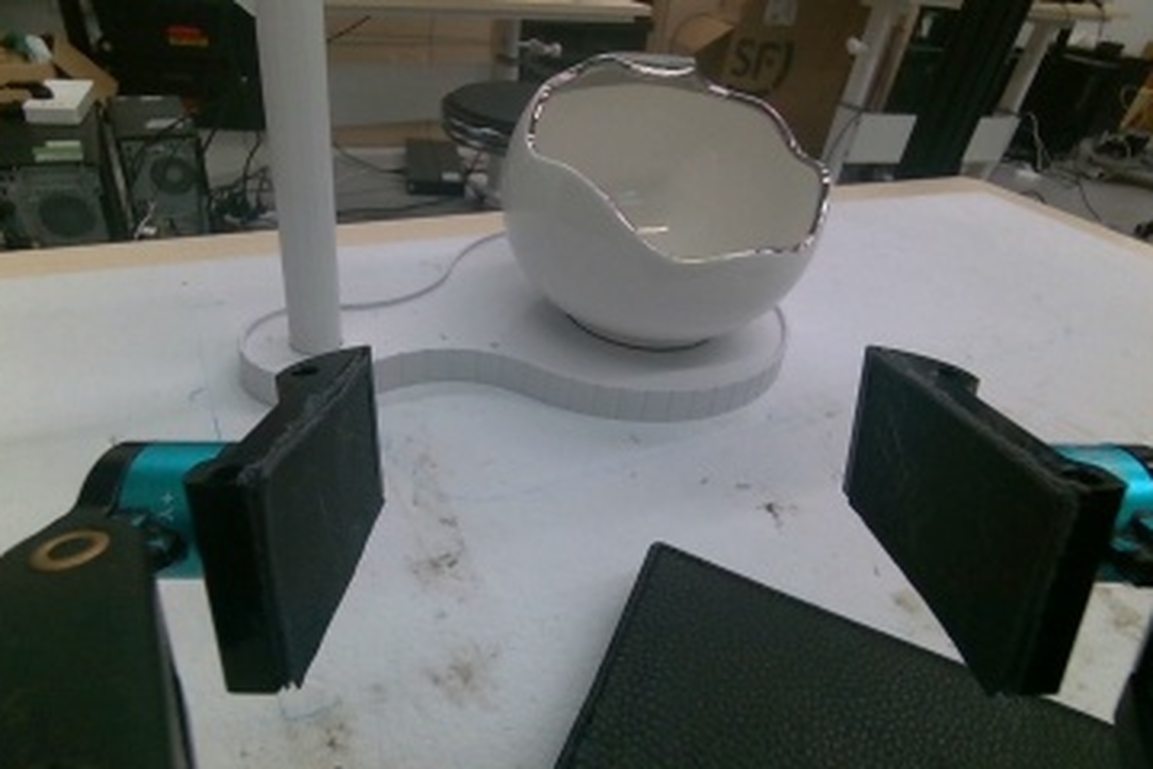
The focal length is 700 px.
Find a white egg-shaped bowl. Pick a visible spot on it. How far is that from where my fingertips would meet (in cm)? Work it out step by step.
Where the fingertips would meet: at (616, 396), depth ≈ 11.2 cm
White egg-shaped bowl: at (664, 197), depth ≈ 35.0 cm
Ahead = object depth − fingertip depth = 35.0 − 11.2 = 23.8 cm
Right of the fingertips ≈ 4.6 cm
Down from the fingertips ≈ -9.6 cm
Straight-line distance = √(ahead² + right² + down²) = √(23.8² + 4.6² + (-9.6)²) = 26.1 cm
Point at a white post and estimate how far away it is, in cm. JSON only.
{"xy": [293, 36], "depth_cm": 20.4}
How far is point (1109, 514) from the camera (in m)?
0.064
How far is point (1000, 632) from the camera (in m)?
0.071
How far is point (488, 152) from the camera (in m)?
1.097
